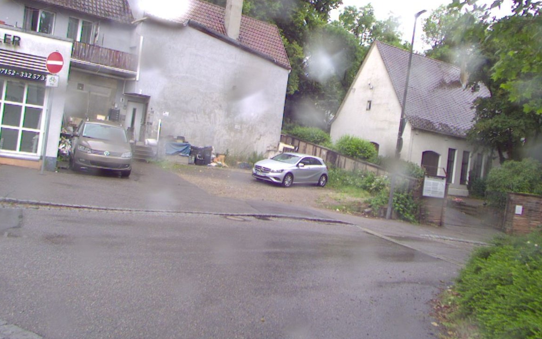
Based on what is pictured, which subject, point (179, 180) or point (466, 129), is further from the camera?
point (466, 129)

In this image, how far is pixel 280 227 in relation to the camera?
11360 mm

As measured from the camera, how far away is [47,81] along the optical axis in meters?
12.5

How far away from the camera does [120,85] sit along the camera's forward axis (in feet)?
82.7

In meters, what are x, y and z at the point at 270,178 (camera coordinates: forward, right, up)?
(19.70, -0.01, -0.37)

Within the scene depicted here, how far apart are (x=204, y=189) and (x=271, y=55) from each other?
14.6m

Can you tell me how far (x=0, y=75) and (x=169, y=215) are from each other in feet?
21.3

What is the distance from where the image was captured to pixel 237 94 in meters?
27.2

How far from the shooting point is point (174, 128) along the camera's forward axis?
84.1 ft

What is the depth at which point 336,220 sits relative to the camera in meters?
14.6

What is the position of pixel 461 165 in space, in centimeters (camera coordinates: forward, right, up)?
(3239, 1352, 29)

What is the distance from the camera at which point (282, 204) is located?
53.7 ft

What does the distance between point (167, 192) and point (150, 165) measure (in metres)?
8.37

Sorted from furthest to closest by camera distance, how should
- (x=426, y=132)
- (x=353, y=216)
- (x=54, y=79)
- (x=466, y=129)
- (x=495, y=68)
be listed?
(x=466, y=129) > (x=426, y=132) > (x=353, y=216) > (x=54, y=79) > (x=495, y=68)

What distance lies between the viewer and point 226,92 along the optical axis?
2684cm

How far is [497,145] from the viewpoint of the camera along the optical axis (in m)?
29.5

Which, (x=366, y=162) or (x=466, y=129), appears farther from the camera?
(x=466, y=129)

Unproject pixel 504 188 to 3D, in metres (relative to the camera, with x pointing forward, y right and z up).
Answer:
(21.57, 11.02, -0.88)

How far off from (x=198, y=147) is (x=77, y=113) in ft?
21.5

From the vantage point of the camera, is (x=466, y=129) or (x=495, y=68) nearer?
(x=495, y=68)

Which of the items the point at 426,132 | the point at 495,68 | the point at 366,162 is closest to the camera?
the point at 495,68

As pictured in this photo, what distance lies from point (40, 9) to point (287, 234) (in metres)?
19.4

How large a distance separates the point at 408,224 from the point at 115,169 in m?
10.8
